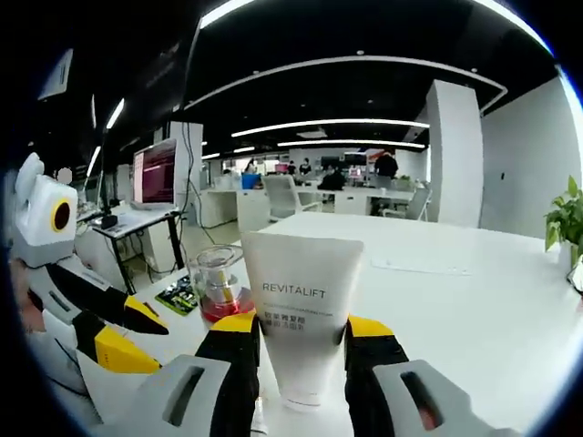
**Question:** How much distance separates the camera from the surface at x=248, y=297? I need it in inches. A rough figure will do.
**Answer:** approx. 5 inches

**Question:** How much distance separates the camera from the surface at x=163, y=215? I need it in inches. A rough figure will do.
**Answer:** approx. 19 inches

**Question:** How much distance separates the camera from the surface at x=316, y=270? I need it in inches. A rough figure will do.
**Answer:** approx. 3 inches

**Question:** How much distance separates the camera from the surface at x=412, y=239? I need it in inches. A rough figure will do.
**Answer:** approx. 25 inches

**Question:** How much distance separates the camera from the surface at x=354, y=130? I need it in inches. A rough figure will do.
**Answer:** approx. 170 inches

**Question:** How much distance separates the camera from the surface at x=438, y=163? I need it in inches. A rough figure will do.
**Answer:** approx. 85 inches

